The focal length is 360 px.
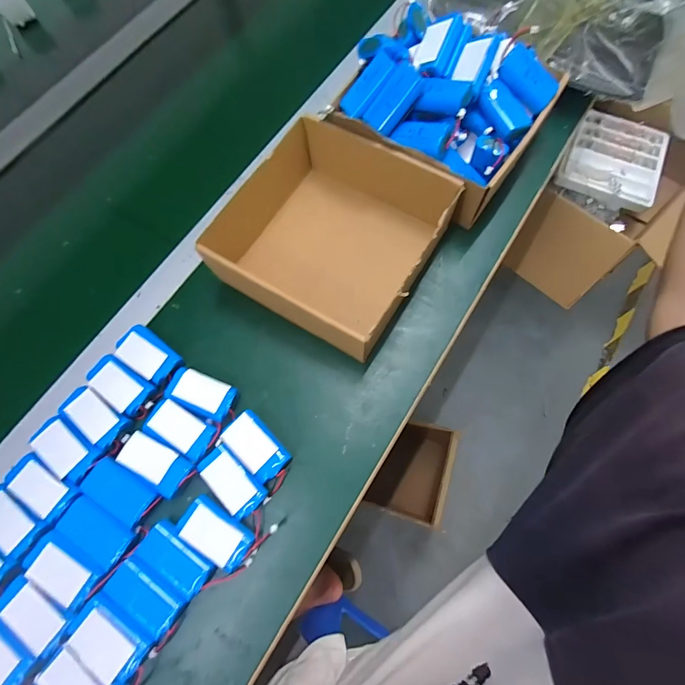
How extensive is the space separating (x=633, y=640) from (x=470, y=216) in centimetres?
38.3

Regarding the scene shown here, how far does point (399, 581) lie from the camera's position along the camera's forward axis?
34.99 inches

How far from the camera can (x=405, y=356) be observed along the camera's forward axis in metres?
0.39

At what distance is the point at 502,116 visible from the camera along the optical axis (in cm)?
39.6

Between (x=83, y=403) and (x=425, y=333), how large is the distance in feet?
1.18

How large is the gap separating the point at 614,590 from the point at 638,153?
120.2 centimetres

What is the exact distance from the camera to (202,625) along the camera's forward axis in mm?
310

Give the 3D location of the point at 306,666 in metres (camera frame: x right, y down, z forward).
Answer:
(-0.047, 0.426, 0.459)

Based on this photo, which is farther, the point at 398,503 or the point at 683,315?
the point at 398,503

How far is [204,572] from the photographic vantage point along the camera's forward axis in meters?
0.32

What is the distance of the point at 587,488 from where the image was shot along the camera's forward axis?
0.25 m

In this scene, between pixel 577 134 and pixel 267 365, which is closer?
pixel 267 365

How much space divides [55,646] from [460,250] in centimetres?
54.1

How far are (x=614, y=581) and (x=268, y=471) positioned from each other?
0.27 metres

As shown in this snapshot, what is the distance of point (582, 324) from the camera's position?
1.07 metres

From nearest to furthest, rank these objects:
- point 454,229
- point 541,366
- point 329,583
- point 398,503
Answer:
point 454,229 → point 329,583 → point 398,503 → point 541,366

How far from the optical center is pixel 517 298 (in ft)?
3.69

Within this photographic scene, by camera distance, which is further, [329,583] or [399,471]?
[399,471]

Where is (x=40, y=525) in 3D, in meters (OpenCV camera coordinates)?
(-0.277, 0.169, 0.333)

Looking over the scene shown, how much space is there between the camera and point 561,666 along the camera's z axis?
0.585ft

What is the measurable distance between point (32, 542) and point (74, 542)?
0.123ft

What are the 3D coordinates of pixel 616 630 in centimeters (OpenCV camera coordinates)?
(13.9, 14.7, 17.4)

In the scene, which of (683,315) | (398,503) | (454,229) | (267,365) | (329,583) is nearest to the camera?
(683,315)
